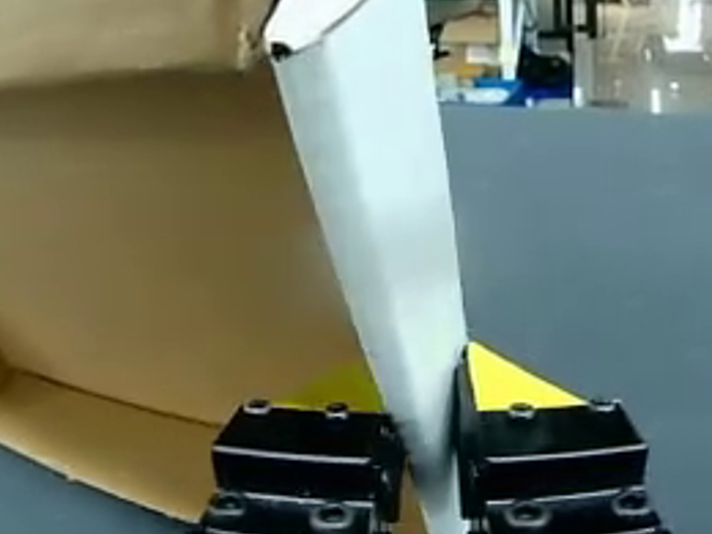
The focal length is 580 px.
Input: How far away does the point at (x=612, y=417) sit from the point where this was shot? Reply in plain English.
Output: Maybe 8.2 cm.
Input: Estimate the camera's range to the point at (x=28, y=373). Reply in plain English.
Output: About 19.8 cm from the camera.
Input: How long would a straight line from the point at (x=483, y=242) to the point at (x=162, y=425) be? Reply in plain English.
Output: Roughly 17.0 cm.
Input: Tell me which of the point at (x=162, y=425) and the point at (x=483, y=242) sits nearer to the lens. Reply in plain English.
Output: The point at (x=162, y=425) is nearer.
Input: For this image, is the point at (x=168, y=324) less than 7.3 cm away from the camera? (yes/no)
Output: no
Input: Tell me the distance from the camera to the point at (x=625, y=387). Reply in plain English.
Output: I'd say 17.4 cm.
